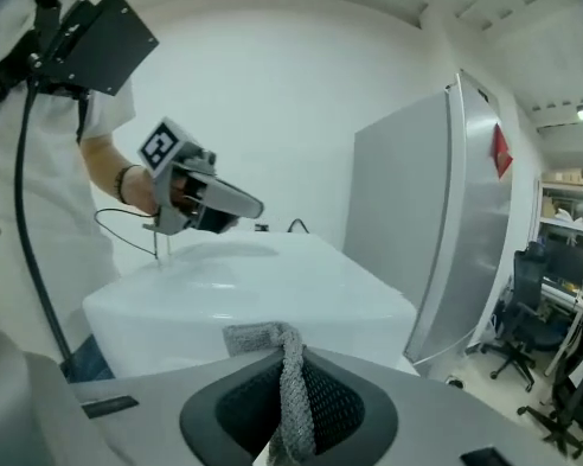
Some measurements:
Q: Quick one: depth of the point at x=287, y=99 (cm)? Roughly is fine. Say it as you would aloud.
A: Ninety-six centimetres.
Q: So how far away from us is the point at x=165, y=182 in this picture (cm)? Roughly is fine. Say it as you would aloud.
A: Seventeen centimetres.
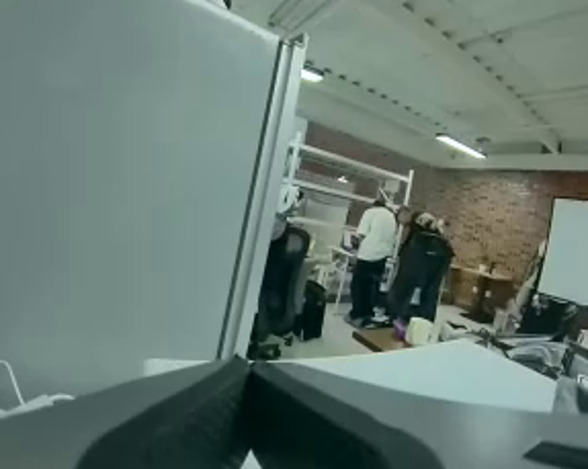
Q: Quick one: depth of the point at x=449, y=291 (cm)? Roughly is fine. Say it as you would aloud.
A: Five hundred thirty-seven centimetres.
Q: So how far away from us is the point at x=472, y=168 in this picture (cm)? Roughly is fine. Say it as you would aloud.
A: Five hundred twenty-three centimetres.
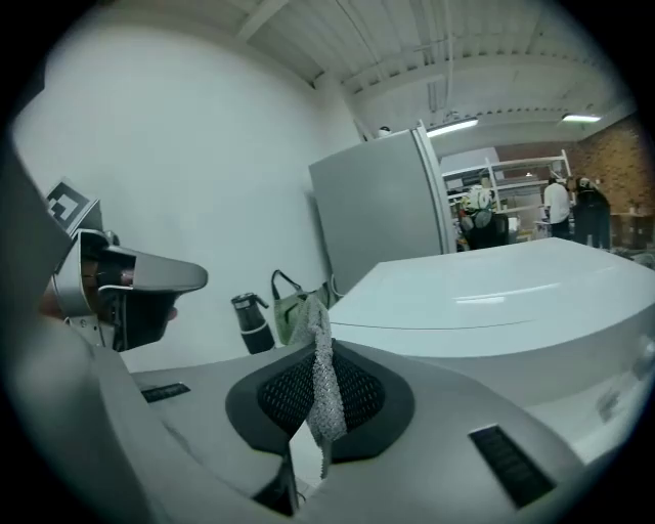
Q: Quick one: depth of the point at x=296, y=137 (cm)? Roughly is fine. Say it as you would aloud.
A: Ninety-one centimetres.
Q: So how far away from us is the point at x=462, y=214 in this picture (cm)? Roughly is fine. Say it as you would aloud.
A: One hundred eighteen centimetres.
